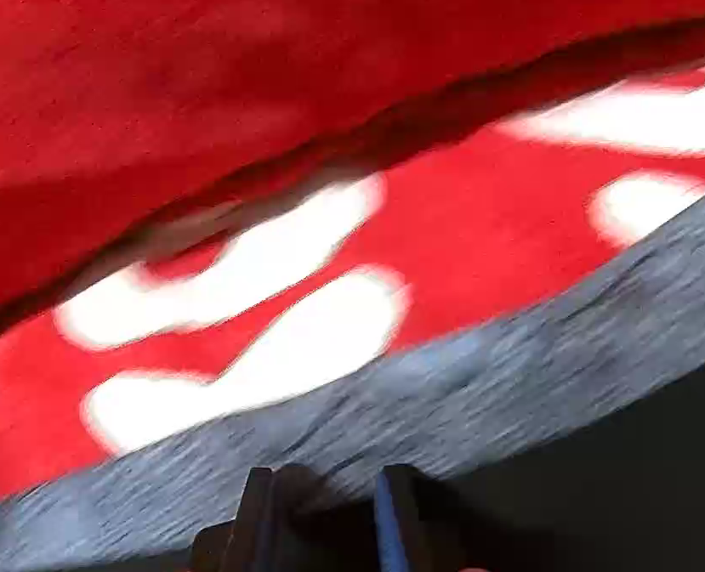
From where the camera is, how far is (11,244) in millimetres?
188

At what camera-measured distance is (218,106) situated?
0.540 feet

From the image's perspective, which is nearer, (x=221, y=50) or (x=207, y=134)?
(x=221, y=50)

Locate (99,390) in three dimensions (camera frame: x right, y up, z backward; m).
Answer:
(-0.109, -0.043, -0.207)

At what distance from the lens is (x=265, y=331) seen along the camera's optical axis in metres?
0.189

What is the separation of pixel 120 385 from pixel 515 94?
0.646 feet

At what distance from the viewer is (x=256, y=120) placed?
0.568ft

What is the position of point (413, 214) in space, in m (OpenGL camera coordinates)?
(0.022, 0.026, -0.188)

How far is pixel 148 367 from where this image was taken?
0.202 metres

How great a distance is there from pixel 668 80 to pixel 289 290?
173 millimetres

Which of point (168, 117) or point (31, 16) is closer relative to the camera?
point (31, 16)

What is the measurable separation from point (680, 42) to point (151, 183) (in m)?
0.221

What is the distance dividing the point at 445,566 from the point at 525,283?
0.104 metres

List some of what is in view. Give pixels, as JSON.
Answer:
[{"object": "grey band", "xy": [423, 386]}]

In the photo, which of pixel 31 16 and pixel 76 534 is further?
pixel 76 534

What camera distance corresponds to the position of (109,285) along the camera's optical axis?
0.228 metres

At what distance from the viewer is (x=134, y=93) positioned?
0.491 ft

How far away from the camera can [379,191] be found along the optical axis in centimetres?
19.6
